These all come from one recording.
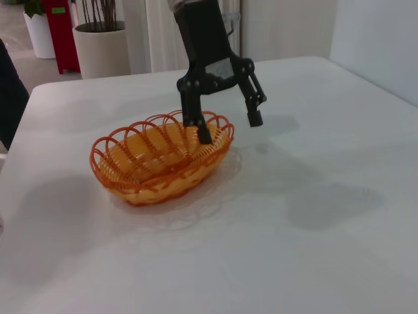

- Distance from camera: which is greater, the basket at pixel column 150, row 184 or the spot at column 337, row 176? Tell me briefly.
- Probably the spot at column 337, row 176.
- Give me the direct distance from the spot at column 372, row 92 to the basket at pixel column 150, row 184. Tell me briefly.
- About 467 millimetres, straight-line.
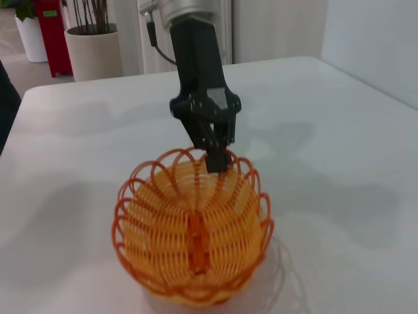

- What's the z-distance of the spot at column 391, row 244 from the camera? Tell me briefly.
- Maybe 350 millimetres.
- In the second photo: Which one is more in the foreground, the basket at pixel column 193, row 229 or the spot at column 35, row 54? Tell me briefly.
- The basket at pixel column 193, row 229, I think.
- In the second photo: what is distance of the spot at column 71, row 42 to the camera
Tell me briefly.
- About 2224 millimetres.
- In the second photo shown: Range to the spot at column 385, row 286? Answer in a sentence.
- I'd estimate 310 millimetres.
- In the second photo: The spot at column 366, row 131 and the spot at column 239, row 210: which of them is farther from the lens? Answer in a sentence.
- It would be the spot at column 366, row 131.
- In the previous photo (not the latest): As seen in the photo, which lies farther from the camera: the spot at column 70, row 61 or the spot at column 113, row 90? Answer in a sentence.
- The spot at column 70, row 61 is more distant.
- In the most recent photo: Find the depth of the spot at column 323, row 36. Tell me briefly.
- Close to 870 millimetres.
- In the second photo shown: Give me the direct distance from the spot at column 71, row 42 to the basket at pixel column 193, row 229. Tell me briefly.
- Looks like 2139 millimetres.
